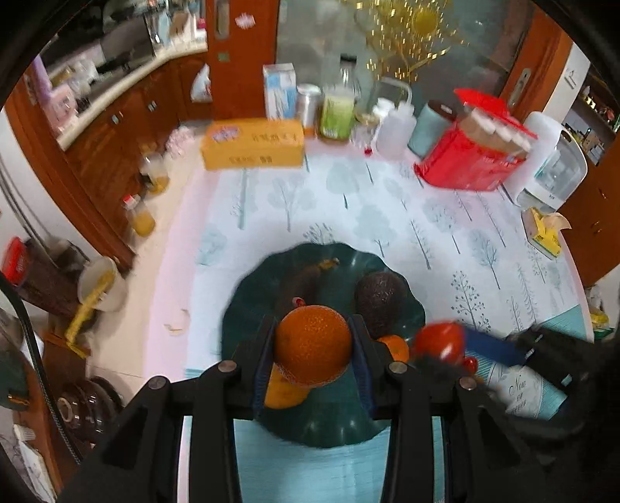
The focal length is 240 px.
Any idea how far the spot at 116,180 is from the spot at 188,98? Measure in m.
Somewhere around 0.990 m.
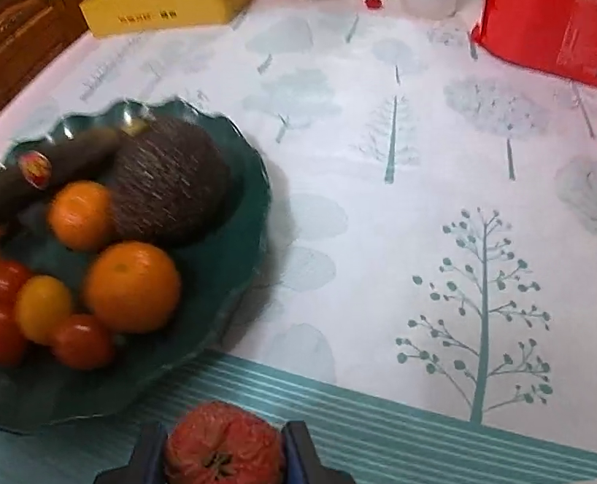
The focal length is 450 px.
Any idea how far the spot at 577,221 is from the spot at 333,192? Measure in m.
Somewhere around 0.159 m.
